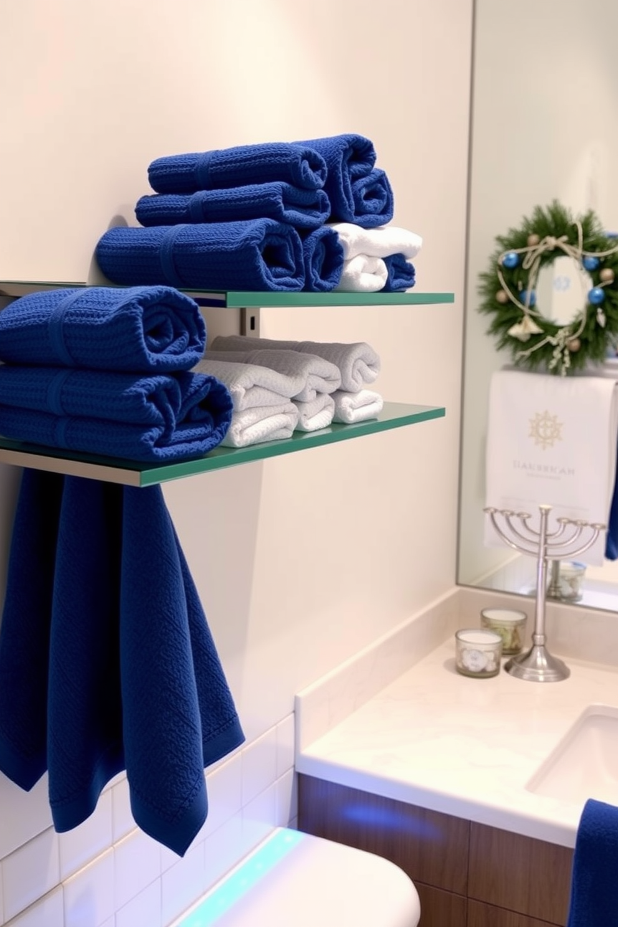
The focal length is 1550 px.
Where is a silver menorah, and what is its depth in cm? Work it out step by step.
Pixel: (544, 554)
Edges: (538, 681), (544, 505)
Size in the image = sqrt((544 - 538)^2 + (681 - 505)^2) = 176 px
Actual size ≈ 26.0 cm
Distance from the camera = focal length * actual size / size in the image = 1550 * 26.0 / 176 = 229.0 cm
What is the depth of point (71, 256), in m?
1.509
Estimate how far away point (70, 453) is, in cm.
133.6
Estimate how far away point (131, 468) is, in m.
1.283
